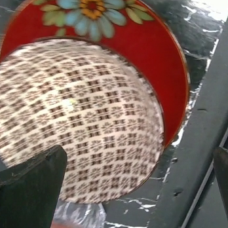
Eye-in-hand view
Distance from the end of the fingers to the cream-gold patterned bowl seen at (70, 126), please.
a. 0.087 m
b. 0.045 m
b. 0.045 m

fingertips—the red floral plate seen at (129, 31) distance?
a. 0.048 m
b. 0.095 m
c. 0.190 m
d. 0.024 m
b. 0.095 m

